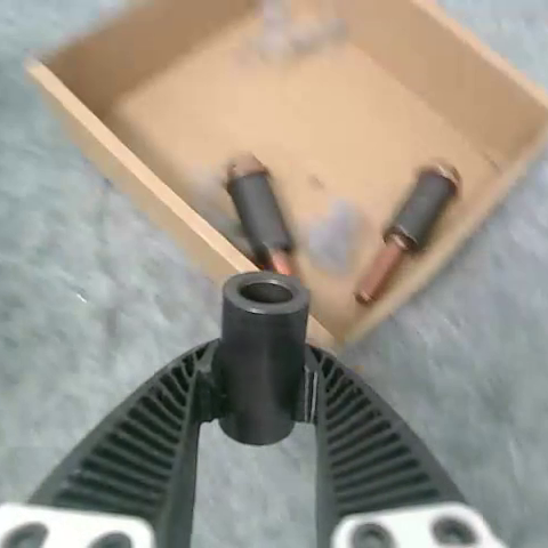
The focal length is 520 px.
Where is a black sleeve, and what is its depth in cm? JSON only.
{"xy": [262, 331], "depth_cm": 10.7}
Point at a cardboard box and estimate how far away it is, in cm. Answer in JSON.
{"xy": [135, 176], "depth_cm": 19.2}
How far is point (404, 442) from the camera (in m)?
0.09
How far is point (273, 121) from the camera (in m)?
0.26
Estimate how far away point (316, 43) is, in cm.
28.0
